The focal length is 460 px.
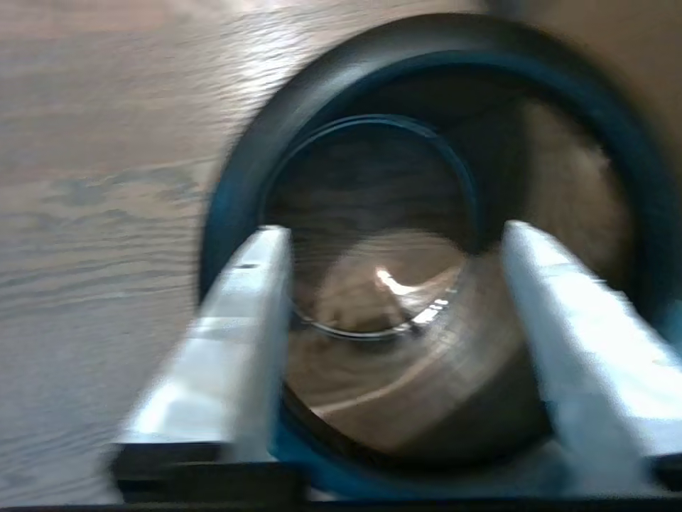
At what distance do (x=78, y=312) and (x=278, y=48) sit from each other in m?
0.34

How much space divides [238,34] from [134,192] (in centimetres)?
18.9

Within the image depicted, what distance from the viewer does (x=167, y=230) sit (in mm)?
478

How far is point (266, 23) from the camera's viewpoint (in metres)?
0.47

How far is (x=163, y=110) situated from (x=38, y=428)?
35.9 centimetres

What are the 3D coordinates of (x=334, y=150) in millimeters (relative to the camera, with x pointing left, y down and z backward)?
(6, -109, -480)

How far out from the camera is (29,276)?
0.48 metres

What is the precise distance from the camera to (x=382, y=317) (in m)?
0.50

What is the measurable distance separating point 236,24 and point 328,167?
0.549 ft

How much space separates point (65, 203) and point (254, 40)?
9.84 inches

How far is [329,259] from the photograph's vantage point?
1.600ft

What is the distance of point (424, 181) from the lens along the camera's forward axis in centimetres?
49.0

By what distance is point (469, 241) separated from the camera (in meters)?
0.50

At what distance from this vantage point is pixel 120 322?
0.49 m

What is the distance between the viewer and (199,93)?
46.6 centimetres

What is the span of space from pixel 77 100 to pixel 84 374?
27.9cm

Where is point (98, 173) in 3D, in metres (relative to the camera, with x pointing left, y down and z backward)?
(0.242, -0.082, -0.468)

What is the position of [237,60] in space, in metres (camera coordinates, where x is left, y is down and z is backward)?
(0.104, -0.196, -0.468)
